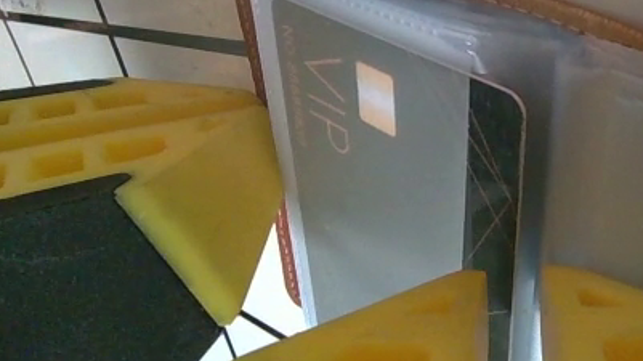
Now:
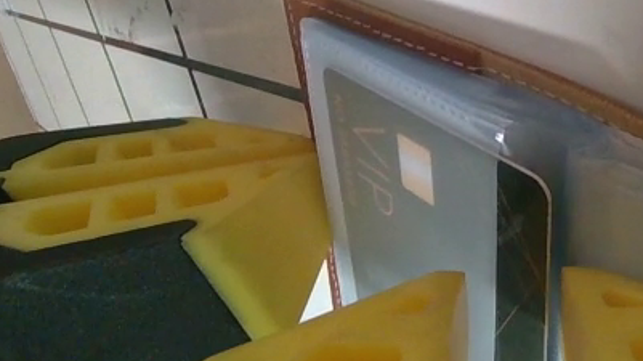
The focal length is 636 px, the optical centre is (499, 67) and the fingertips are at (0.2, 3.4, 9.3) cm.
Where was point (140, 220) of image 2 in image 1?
[65, 177]
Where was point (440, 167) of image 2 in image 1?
[403, 94]
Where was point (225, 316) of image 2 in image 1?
[168, 277]
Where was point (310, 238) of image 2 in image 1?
[259, 192]
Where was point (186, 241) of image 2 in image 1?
[120, 195]
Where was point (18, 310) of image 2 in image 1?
out of view
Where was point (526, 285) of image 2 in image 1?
[497, 210]
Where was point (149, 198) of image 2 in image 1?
[75, 155]
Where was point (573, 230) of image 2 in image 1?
[551, 149]
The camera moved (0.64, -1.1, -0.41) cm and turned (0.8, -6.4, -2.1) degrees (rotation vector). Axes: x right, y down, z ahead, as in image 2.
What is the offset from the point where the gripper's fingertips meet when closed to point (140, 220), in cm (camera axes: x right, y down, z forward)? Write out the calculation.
Match in image 1: (65, 177)
Lens distortion: small
Corrected for the turn = (65, 177) rotated by (-0.8, 6.4, 2.1) degrees = (158, 165)
Parallax in y = 165 - 220 = -55 px
Pixels from centre = 165 - 67 = 98 px
Depth = (focal length × move down - pixels from centre × move ahead) / parallax = (636 × (-1.1) - 98 × (-0.41)) / (-55) = (-699.6 - (-40.18)) / (-55) = -659.42 / (-55) = 12.0 cm
Right of the camera = (x - centre x) × depth / focal length = (140 - 499) × 12.0 / 636 = -6.8 cm
Down from the camera = (y - centre y) × depth / focal length = (220 - 67) × 12.0 / 636 = 2.9 cm
Offset = (right, down, depth) - fingertips = (-6.8, 2.9, 12.0) - (0.2, 3.4, 9.3) = (-7.0, -0.5, 2.7) cm
Between the fingers? no
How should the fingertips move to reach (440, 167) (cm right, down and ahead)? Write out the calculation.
Match in image 1: (403, 94)
Lens distortion: small
Corrected for the turn = (403, 94) rotated by (-0.8, 6.4, 2.1) degrees = (474, 100)
Parallax in y = 100 - 167 = -67 px
Pixels from centre = 100 - 67 = 33 px
Depth = (focal length × move down - pixels from centre × move ahead) / parallax = (636 × (-1.1) - 33 × (-0.41)) / (-67) = (-699.6 - (-13.53)) / (-67) = -686.07 / (-67) = 10.2 cm
Right of the camera = (x - centre x) × depth / focal length = (440 - 499) × 10.2 / 636 = -0.9 cm
Down from the camera = (y - centre y) × depth / focal length = (167 - 67) × 10.2 / 636 = 1.6 cm
Offset = (right, down, depth) - fingertips = (-0.9, 1.6, 10.2) - (0.2, 3.4, 9.3) = (-1.1, -1.8, 0.9) cm
Between the fingers? no
